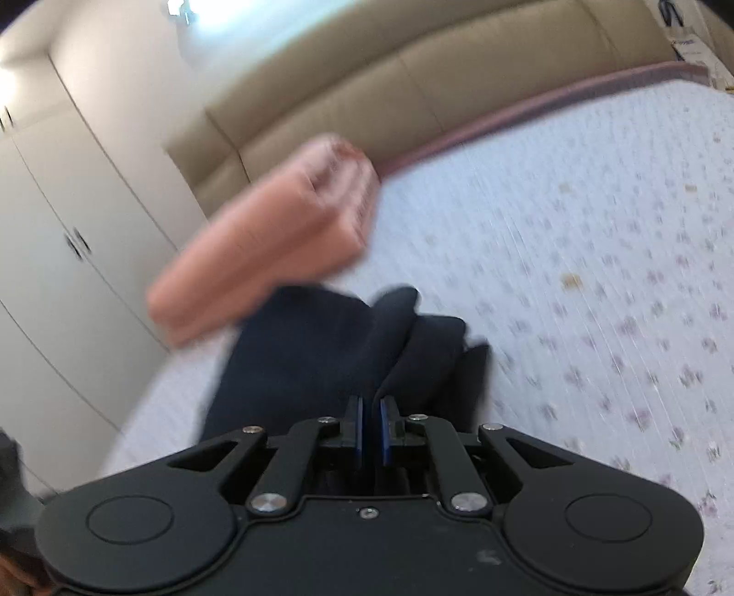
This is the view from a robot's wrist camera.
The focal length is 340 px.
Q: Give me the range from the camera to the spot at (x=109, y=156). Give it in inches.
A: 51.4 inches, roughly.
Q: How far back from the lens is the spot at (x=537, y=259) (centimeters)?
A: 32.4 centimeters.
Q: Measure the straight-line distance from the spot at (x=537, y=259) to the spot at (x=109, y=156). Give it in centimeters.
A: Straight line: 208.6 centimeters.
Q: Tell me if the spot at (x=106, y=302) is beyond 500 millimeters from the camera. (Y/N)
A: Y.
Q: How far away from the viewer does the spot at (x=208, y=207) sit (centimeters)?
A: About 114.3 centimeters.
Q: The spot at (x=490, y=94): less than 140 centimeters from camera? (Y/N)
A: Y.
